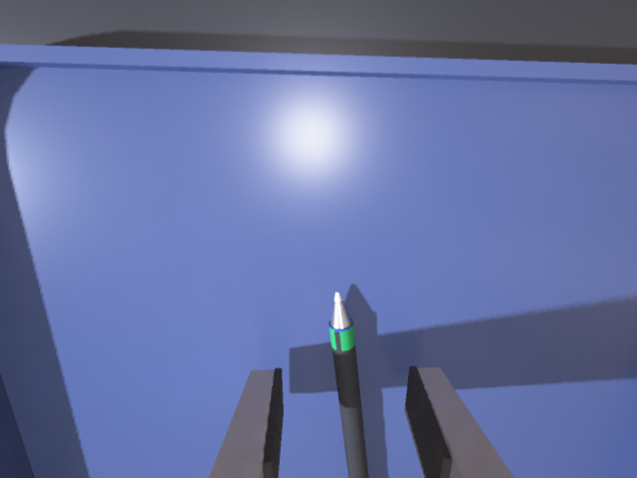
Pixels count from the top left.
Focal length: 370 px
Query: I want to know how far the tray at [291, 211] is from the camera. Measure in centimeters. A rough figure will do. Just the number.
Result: 10
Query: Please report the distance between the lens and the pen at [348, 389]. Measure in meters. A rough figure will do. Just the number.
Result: 0.11
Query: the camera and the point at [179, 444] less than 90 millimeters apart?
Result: Nope
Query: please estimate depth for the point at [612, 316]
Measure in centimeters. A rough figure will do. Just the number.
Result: 12
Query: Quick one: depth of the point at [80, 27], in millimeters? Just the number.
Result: 88
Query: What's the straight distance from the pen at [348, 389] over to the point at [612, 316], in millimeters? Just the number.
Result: 85
